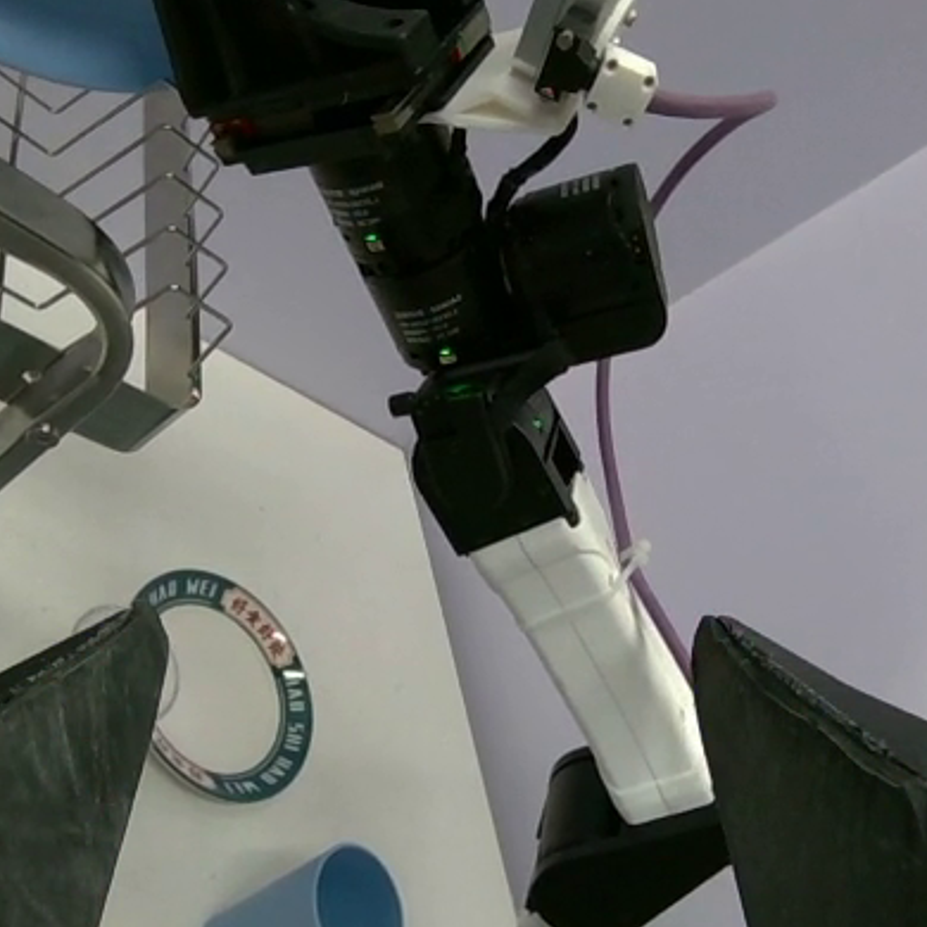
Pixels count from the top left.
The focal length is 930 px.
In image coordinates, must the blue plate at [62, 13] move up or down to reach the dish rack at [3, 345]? Down
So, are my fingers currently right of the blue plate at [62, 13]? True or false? True
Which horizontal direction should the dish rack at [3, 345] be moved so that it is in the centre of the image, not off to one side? Right
